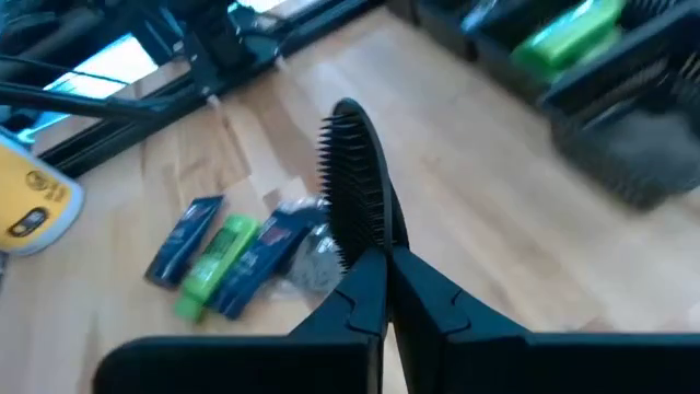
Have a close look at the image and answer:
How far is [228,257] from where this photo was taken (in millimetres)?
306

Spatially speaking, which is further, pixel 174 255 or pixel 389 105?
pixel 389 105

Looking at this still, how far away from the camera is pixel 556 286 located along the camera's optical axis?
0.793 ft

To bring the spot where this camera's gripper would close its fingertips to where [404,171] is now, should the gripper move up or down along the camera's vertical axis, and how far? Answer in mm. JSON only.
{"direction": "up", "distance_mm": 42}

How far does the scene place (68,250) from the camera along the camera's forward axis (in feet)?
1.327

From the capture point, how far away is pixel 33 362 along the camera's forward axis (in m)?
0.326

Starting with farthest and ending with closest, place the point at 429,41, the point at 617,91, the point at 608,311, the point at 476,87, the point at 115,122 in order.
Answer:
the point at 115,122, the point at 429,41, the point at 476,87, the point at 617,91, the point at 608,311

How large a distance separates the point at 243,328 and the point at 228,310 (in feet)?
0.071

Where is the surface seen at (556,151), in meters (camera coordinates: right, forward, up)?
(0.169, 0.301, 0.038)

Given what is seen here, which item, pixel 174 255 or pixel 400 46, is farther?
pixel 400 46

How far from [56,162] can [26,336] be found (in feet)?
0.863

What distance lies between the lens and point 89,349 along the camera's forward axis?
318 mm

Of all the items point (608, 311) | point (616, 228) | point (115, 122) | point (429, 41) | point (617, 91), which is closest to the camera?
point (608, 311)

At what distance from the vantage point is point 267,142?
414 mm

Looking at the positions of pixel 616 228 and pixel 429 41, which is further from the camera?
pixel 429 41

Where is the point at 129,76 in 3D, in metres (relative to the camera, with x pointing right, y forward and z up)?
(-0.400, 0.618, 0.212)

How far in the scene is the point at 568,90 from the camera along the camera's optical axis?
0.273m

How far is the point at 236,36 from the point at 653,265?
0.497 meters

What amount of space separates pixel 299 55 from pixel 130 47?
491mm

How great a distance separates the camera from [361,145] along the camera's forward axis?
123 mm

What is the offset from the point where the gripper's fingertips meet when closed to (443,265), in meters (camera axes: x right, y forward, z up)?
(0.055, 0.163, -0.034)

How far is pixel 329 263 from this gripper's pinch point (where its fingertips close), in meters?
0.190

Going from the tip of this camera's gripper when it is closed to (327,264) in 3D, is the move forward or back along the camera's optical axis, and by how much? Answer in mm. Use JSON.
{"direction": "forward", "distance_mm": 183}

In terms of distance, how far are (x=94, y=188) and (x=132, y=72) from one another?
0.876ft

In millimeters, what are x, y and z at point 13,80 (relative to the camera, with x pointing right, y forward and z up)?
(-625, 640, 211)

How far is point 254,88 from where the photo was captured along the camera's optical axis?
0.490 meters

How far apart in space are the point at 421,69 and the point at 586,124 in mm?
185
